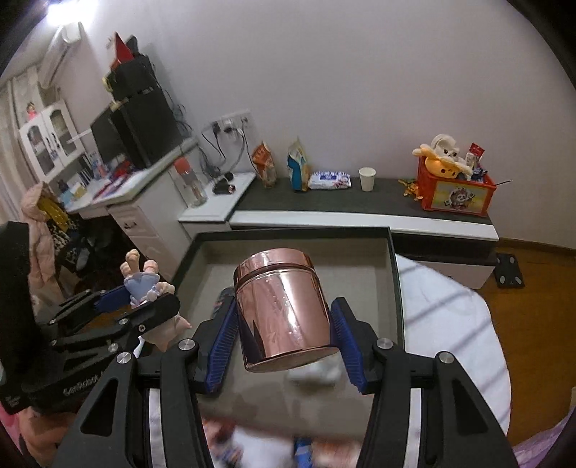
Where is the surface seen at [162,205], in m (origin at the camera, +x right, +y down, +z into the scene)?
(-0.578, -0.198, 0.931)

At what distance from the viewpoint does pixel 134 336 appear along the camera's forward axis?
0.343ft

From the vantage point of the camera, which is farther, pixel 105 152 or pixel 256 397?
pixel 105 152

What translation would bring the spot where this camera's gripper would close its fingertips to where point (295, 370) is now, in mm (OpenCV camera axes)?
(9, 73, 46)

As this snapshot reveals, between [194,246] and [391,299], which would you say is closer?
[391,299]

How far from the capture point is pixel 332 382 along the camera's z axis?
19.5 centimetres

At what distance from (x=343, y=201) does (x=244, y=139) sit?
58.3cm

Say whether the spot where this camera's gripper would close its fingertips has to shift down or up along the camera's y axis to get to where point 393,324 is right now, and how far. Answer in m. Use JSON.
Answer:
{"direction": "down", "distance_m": 0.043}

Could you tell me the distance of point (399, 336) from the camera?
6.87 inches

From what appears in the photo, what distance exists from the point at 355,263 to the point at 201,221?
0.848 m

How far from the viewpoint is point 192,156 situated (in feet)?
3.546

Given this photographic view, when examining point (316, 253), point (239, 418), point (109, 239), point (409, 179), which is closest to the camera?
point (239, 418)

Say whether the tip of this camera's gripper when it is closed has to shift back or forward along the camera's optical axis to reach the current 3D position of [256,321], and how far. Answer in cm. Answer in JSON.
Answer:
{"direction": "back", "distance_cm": 3.9}

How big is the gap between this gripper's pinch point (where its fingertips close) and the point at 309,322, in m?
0.046

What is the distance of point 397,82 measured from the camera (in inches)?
24.45

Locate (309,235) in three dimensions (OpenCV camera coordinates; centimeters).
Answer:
(3.3, -1.5, 28.7)

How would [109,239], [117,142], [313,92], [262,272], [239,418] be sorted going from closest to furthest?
[262,272], [239,418], [313,92], [117,142], [109,239]

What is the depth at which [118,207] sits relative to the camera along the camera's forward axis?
829mm

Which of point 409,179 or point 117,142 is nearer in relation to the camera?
point 409,179

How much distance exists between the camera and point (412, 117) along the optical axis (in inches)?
27.82

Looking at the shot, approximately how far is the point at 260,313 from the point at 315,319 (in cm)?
2.3

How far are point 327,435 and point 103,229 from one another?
1.936m

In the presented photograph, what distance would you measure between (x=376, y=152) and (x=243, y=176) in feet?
2.300

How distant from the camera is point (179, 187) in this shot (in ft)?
3.304

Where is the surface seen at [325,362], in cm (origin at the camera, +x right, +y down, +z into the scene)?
(3.6, 10.2, 17.5)

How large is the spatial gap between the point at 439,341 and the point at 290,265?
8.56 inches

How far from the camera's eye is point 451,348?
17.7 centimetres
